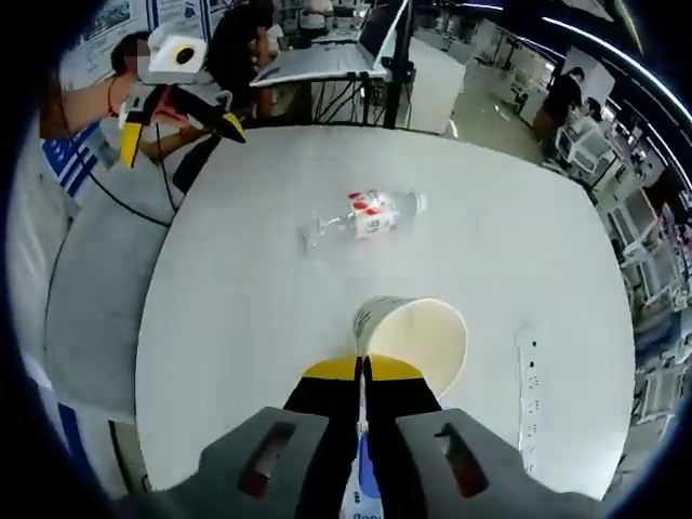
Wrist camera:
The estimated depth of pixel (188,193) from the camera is 0.34 m.
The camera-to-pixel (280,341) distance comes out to 0.24 m.
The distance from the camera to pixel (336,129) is 0.45 m.
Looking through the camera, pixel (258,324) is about 0.24 m away.
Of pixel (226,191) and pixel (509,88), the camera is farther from pixel (509,88).
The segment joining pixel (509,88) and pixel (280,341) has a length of 5.17 m.
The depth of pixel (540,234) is 0.36 m.
